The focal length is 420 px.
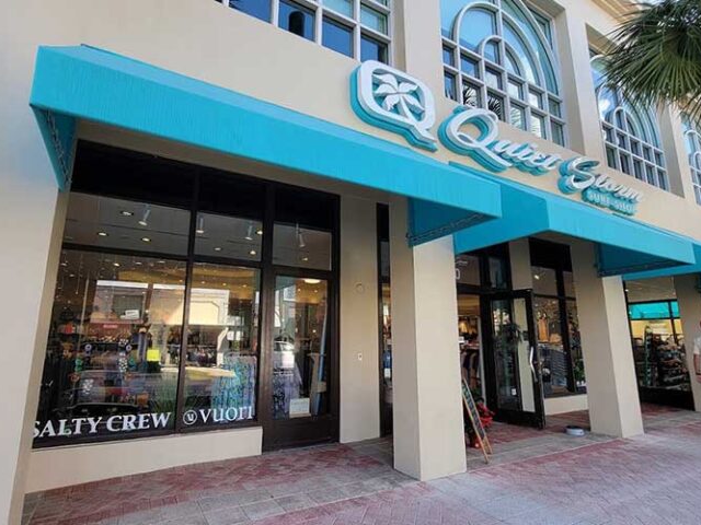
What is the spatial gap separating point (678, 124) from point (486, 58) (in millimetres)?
5874

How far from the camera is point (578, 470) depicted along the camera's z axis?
187 inches

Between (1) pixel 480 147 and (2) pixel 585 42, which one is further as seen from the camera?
(2) pixel 585 42

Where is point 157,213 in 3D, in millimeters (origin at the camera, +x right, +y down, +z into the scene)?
(-2485, -629, 5486)

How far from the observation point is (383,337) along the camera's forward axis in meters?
6.71

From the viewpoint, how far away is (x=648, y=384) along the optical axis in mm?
10044

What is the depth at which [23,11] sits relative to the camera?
11.0 feet

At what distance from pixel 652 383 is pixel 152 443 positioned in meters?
10.9

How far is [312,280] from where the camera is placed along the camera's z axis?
6389 millimetres

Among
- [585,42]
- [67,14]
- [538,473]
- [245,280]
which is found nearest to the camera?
[67,14]

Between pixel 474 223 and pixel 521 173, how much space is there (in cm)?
254

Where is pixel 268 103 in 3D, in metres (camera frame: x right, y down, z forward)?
(-0.80, -1.57, 4.18)

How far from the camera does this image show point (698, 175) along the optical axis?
34.8ft

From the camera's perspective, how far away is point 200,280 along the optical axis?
5.61 m

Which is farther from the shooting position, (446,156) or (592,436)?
(592,436)

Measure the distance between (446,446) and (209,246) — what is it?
3.86m

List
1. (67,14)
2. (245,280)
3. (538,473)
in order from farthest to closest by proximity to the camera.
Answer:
(245,280), (538,473), (67,14)

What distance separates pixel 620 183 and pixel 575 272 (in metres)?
1.99

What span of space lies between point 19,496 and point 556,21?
10.3m

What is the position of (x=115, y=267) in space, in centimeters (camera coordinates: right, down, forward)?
(-287, 6, 523)

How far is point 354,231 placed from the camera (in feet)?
22.1

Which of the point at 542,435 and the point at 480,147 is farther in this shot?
the point at 542,435

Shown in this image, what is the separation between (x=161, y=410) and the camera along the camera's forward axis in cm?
514
